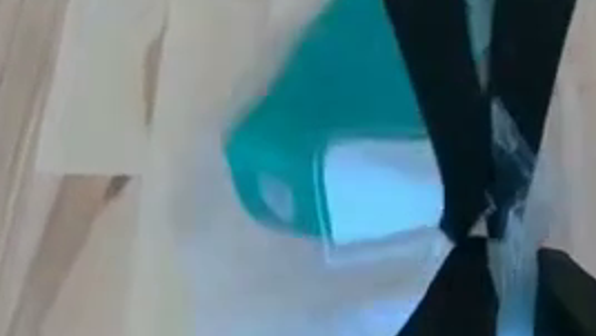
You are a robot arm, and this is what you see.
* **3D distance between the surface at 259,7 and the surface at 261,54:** 2.3 centimeters
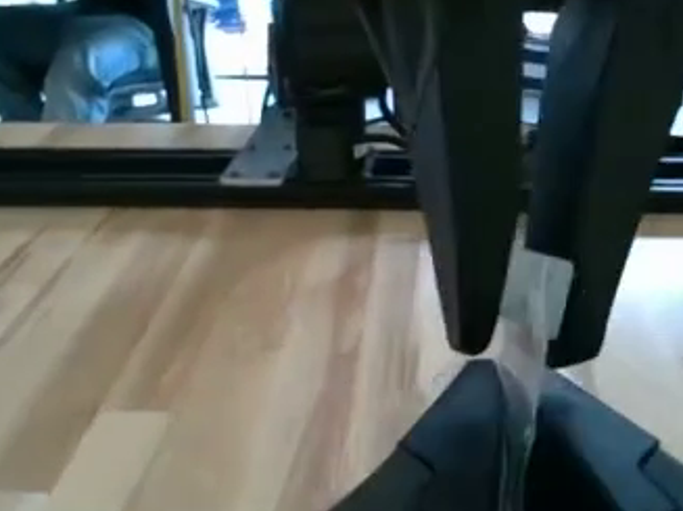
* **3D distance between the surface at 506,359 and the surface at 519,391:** 1.0 centimeters
